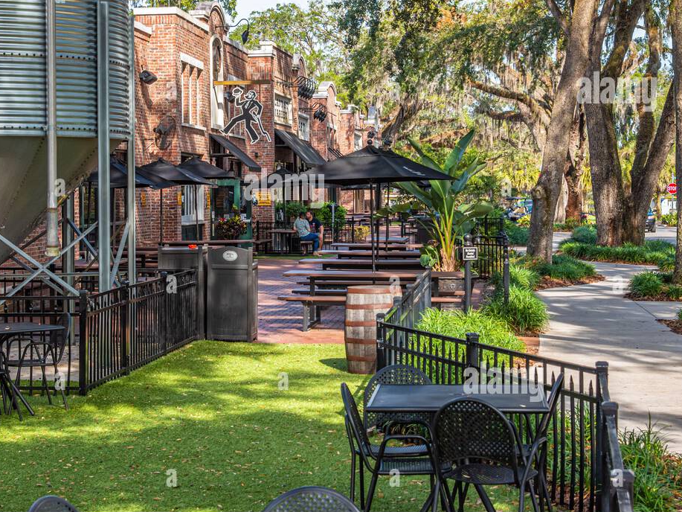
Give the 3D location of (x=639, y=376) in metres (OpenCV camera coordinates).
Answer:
(3.62, 1.46, 12.17)

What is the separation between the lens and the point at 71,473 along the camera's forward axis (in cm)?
793

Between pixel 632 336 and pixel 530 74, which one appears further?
pixel 530 74

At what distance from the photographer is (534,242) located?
2494 cm

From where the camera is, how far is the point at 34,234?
18619 mm

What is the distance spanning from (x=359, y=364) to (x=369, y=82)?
3257 cm

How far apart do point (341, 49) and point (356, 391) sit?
5950 cm

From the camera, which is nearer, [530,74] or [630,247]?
[630,247]

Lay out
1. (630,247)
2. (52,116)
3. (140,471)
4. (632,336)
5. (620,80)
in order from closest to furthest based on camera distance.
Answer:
1. (140,471)
2. (52,116)
3. (632,336)
4. (630,247)
5. (620,80)

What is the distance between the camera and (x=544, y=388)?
25.0ft

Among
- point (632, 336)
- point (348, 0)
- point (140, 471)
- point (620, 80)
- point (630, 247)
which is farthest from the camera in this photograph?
point (620, 80)

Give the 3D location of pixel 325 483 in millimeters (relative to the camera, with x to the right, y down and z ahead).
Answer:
(-125, 1783, 7731)

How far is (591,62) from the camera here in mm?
28547

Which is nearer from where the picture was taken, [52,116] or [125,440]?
[125,440]

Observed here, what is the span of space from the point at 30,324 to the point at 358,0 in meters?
16.5

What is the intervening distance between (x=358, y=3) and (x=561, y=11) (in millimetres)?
5420

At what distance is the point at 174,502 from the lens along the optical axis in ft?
23.6

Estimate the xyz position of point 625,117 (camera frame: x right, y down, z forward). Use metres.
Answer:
(14.69, -7.14, 51.14)

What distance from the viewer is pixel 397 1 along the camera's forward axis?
26.6m

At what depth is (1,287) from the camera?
1642 centimetres

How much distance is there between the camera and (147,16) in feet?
93.7

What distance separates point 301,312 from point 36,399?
8.52m

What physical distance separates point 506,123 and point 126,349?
49061 mm
